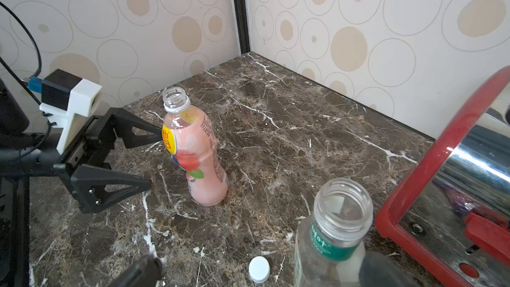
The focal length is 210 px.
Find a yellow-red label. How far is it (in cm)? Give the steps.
Position in the image: (168, 136)
Endpoints: (165, 126), (172, 154)
Apparent span = √((172 - 165)² + (154 - 126)²) = 29 px
True span ≈ 3.7 cm
Distance = focal length · true span / apparent span = 210 · 3.7 / 29 = 26.8 cm
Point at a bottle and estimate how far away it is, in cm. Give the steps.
Position in the image: (189, 139)
Endpoints: (170, 153), (216, 138)
Apparent span = √((216 - 170)² + (153 - 138)²) = 48 px
True span ≈ 6.4 cm
Distance = focal length · true span / apparent span = 210 · 6.4 / 48 = 28.0 cm
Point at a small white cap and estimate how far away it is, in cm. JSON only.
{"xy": [259, 264], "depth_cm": 30.5}
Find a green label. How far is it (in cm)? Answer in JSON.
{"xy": [337, 254], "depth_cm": 16.7}
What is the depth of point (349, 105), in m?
0.55
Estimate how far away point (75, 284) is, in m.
0.32
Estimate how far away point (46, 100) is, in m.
0.23
